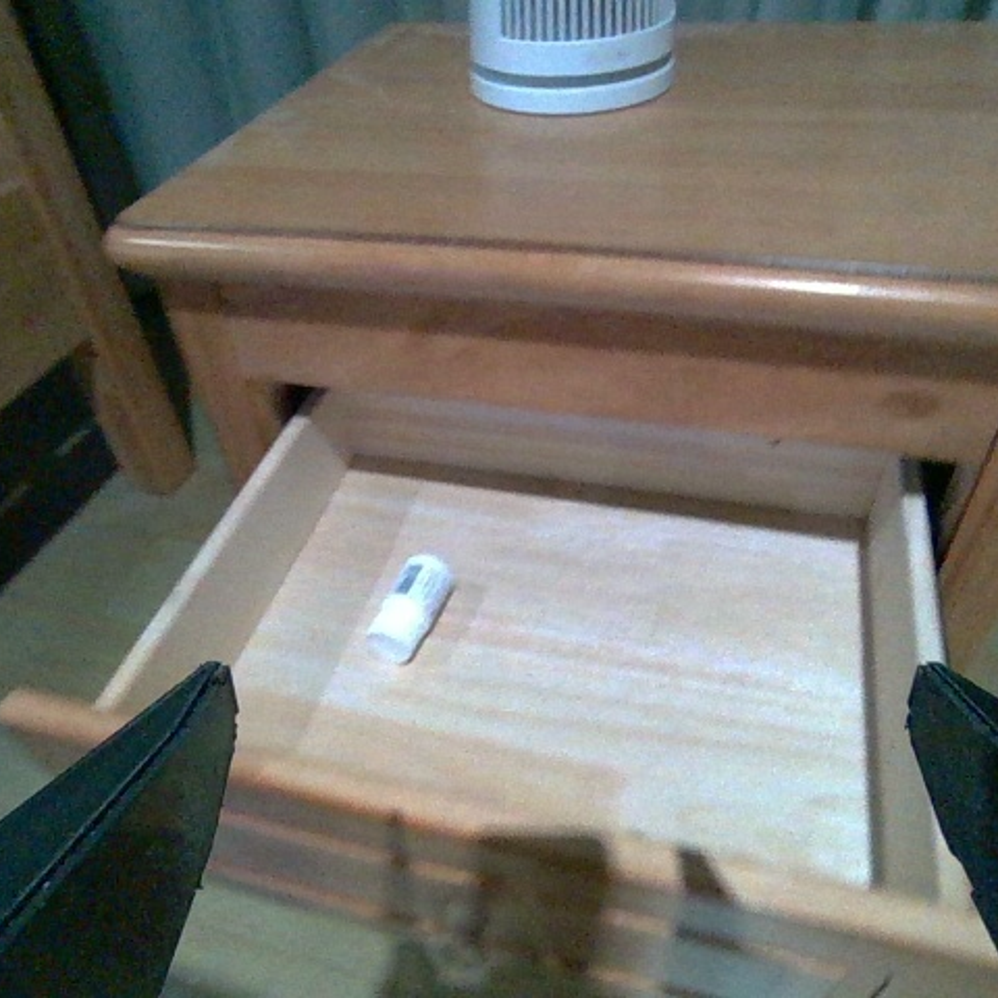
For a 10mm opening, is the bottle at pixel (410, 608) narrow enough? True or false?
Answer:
false
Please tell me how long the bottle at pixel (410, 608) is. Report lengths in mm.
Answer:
Approximately 62mm.
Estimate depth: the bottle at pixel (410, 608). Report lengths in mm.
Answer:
It's 445mm away.
